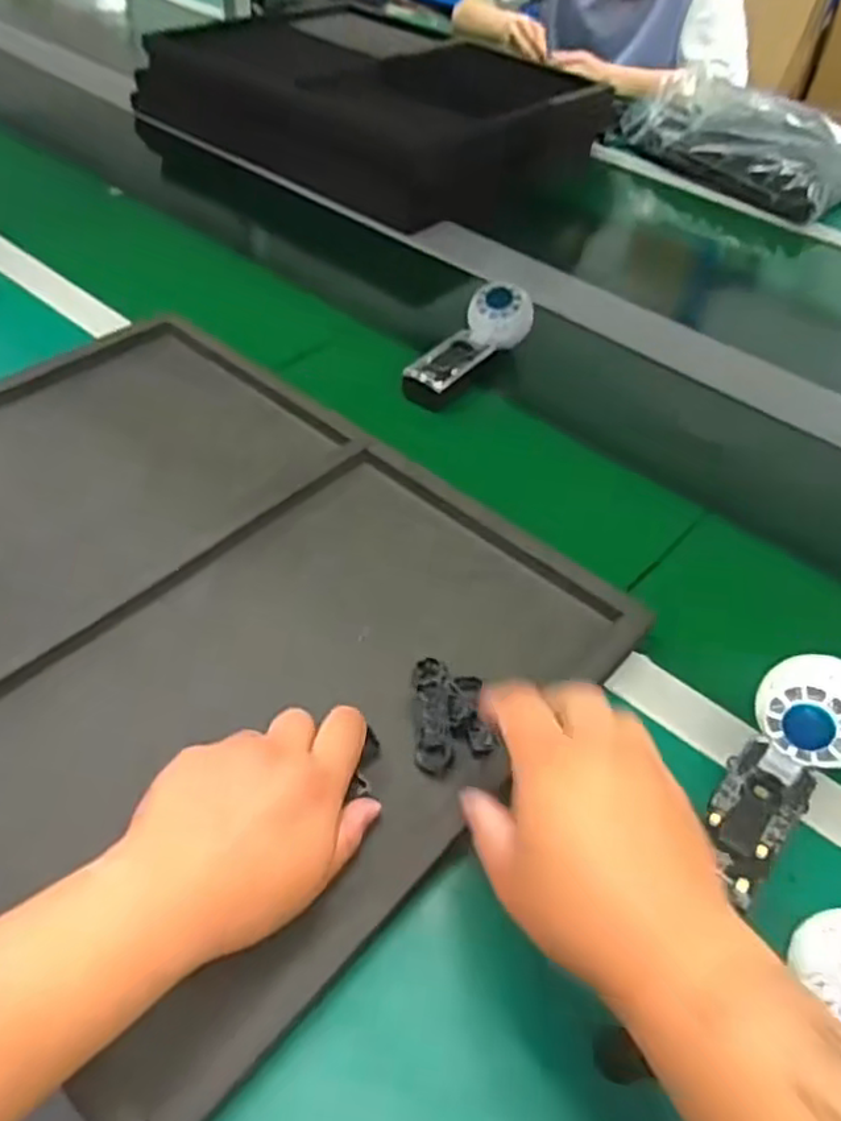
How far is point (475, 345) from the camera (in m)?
0.748
